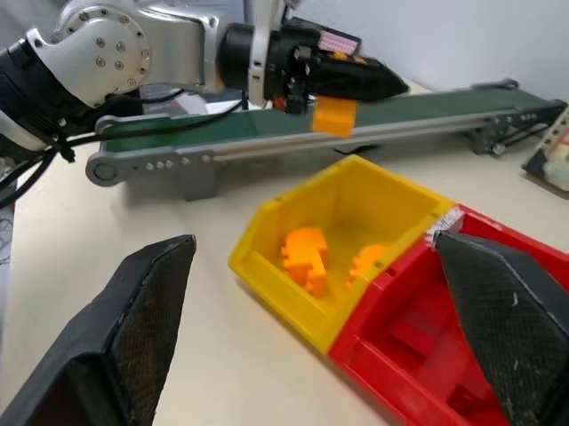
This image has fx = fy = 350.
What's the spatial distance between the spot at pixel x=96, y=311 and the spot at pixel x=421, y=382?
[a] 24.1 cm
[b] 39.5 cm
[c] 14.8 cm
a
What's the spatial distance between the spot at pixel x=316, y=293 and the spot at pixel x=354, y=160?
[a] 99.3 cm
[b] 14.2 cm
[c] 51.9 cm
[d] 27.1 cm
b
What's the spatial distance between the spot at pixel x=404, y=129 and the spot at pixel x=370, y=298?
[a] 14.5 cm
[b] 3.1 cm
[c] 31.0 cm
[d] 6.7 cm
c
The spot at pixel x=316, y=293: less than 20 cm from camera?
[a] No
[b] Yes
a
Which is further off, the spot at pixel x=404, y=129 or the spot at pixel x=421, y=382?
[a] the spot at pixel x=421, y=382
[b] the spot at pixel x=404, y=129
b
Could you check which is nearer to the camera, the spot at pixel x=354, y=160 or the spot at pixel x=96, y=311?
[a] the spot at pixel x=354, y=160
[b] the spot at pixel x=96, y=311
b
